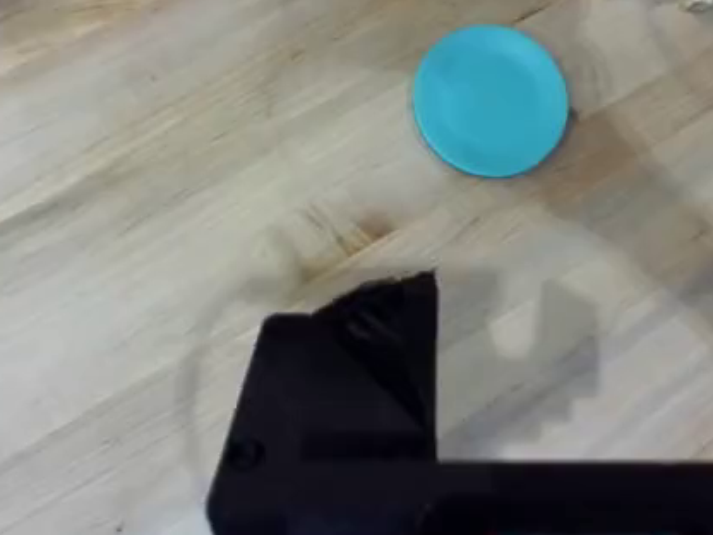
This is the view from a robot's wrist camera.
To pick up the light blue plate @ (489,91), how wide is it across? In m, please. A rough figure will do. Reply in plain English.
The light blue plate @ (489,91) has a width of 0.11 metres.

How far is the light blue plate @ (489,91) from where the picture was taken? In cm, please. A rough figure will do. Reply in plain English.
The distance from the camera to the light blue plate @ (489,91) is 46 centimetres.

